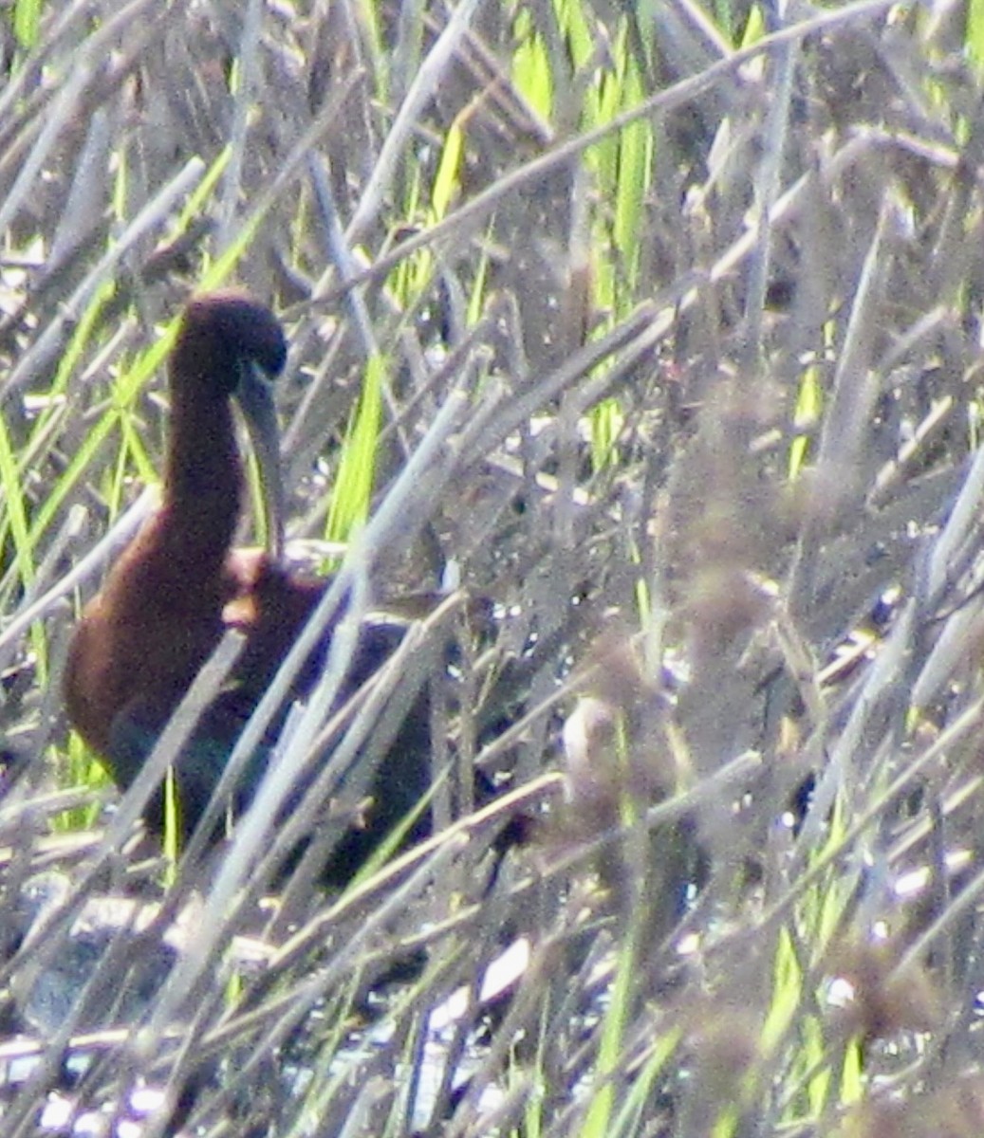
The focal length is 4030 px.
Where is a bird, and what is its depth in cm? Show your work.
Pixel: (223, 596)
Endpoints: (187, 303), (328, 882)
Span in the image = sqrt((328 - 187)**2 + (882 - 303)**2) = 596 px
Physical span ~ 36.0 cm
Distance from the camera = focal length * physical span / span in the image = 4030 * 36.0 / 596 = 243.4 cm
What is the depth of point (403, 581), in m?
2.325
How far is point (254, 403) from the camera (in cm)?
227.4
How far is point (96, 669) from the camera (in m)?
2.450
